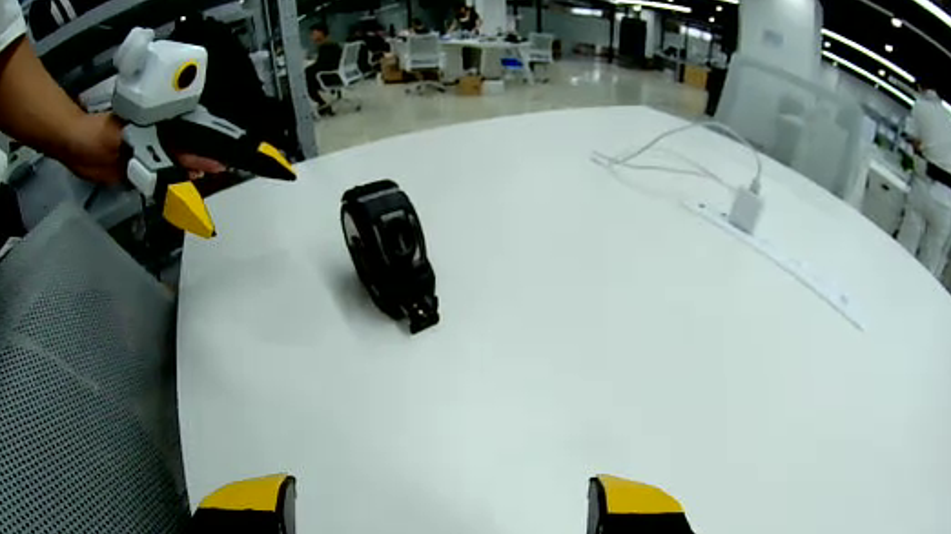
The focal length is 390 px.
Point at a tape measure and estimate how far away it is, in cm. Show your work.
Pixel: (378, 215)
Endpoints: (367, 185), (416, 332)
Span in the image = sqrt((416 - 367)^2 + (332 - 185)^2) = 155 px
True span ≈ 11.5 cm
Distance from the camera = focal length * true span / span in the image = 390 * 11.5 / 155 = 28.9 cm
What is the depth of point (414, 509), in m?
0.17
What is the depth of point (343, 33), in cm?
457.7
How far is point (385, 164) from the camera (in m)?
0.56
